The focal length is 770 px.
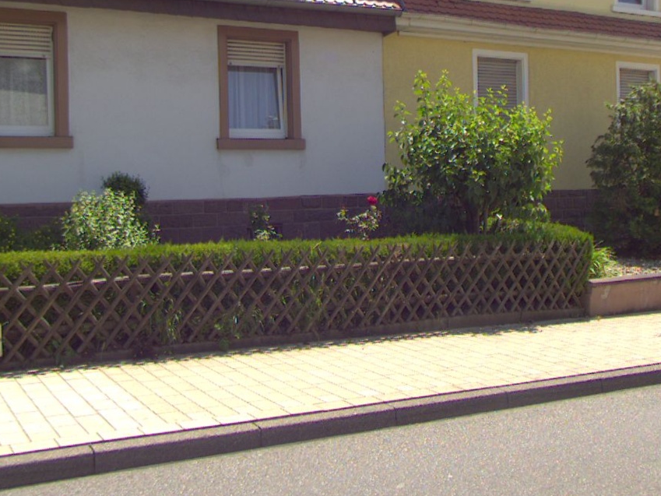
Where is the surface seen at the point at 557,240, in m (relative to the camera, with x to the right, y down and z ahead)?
(2.59, -0.08, 8.93)

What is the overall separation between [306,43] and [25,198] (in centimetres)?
488

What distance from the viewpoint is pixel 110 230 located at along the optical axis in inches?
314

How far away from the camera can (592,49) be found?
15114 millimetres

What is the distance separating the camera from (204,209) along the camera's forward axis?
447 inches

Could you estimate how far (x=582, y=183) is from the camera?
15141 mm

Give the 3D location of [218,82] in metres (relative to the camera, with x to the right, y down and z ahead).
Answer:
(-1.70, -2.39, 11.36)

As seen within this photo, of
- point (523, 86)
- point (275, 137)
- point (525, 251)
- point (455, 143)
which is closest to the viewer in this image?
point (525, 251)

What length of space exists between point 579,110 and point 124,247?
1048 cm

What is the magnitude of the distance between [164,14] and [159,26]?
0.63ft

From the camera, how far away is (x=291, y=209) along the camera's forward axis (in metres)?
12.1

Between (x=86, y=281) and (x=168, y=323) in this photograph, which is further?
(x=168, y=323)

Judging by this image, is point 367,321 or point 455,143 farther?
point 455,143

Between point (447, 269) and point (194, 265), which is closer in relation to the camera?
point (194, 265)

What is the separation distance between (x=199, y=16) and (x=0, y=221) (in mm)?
4221

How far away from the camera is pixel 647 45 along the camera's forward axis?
612 inches

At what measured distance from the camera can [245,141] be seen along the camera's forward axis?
38.0ft

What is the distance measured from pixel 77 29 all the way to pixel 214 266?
5.22 m

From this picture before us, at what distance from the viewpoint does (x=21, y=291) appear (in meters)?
6.08

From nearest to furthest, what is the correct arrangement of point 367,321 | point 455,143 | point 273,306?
point 273,306 → point 367,321 → point 455,143

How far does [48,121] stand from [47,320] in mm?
4959

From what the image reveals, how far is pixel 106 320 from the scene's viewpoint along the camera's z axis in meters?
6.41

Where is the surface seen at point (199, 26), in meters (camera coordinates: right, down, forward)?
(-1.96, -3.17, 11.16)
